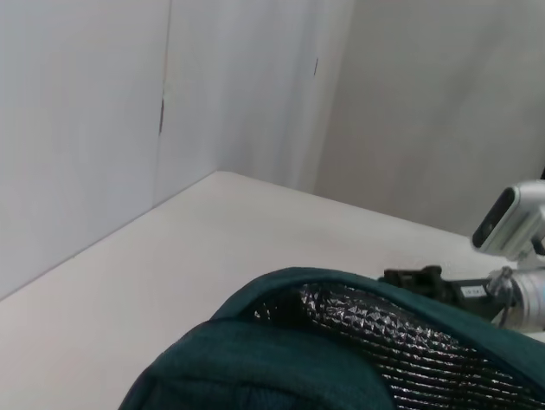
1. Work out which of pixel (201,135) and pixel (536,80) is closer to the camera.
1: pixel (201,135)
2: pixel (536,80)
1
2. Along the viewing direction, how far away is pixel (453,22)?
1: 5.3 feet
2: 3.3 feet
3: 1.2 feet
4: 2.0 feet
1
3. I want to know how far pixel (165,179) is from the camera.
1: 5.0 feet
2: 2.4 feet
2
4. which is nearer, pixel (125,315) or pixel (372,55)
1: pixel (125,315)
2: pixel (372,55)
1
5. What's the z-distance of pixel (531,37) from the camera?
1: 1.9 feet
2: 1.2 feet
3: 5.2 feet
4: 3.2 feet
3
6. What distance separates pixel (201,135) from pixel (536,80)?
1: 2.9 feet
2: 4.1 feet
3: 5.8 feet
2
